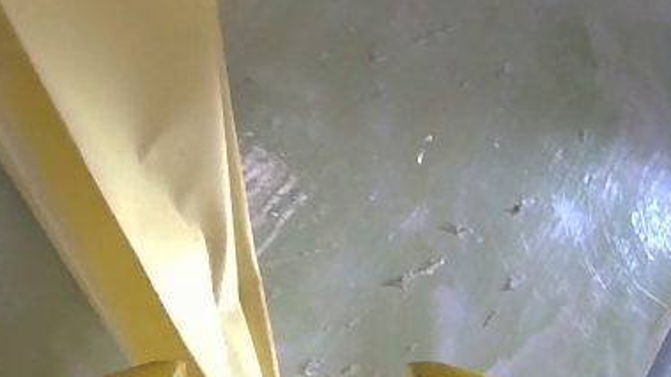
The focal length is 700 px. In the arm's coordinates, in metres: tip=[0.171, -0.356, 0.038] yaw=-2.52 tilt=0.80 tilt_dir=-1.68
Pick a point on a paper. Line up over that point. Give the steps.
Paper: at (101, 66)
Going straight down, the gripper lands at: (213, 321)
Gap right in the picture ≈ -0.020 m
Gap up in the picture ≈ 0.040 m
Picture right, in the arm's axes = (cos(yaw), sin(yaw)) = (cos(-2.52), sin(-2.52)) = (-0.813, -0.582)
Picture up, in the arm's axes = (-sin(yaw), cos(yaw)) = (0.582, -0.813)
Move = gap right · picture right + gap up · picture up = -0.020 · (-0.813, -0.582) + 0.040 · (0.582, -0.813) = (0.040, -0.021) m
Target = tip + move = (0.171, -0.356) + (0.040, -0.021) = (0.211, -0.377) m
Distance to move = √(0.040² + (-0.021)²) = 0.045 m
Already lined up (within 0.02 m)? 0.045 ≥ 0.02, so no
